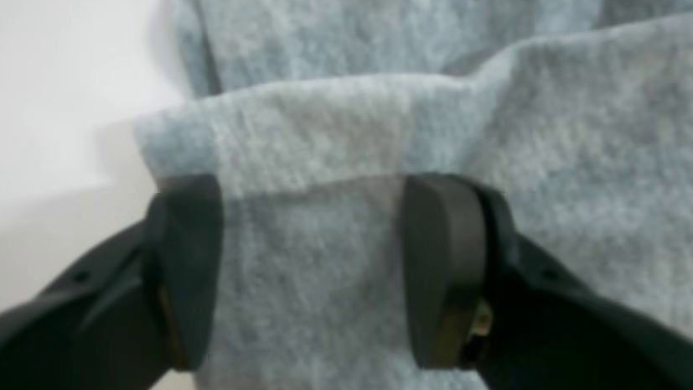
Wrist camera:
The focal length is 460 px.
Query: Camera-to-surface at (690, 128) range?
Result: about 11.2 centimeters
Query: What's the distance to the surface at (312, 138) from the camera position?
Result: about 10.9 centimeters
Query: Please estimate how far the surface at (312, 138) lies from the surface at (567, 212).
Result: about 6.4 centimeters
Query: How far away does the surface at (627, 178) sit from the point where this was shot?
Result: about 11.3 centimeters
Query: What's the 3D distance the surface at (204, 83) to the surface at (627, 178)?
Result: about 11.2 centimeters
